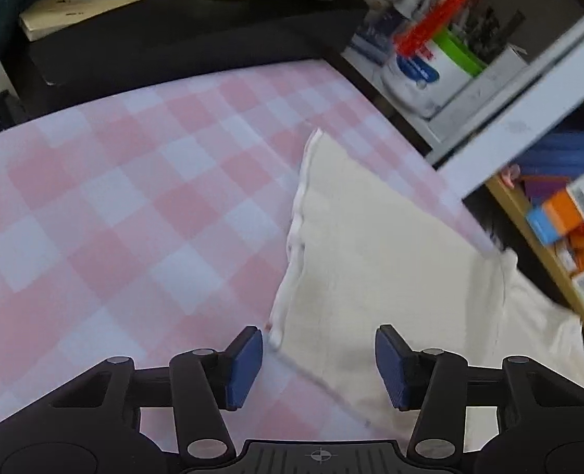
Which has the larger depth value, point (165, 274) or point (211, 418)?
point (165, 274)
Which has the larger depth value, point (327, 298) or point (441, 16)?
point (441, 16)
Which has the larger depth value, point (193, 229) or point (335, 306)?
point (335, 306)
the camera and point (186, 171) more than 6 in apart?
yes
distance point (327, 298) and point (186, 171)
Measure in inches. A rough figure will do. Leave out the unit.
4
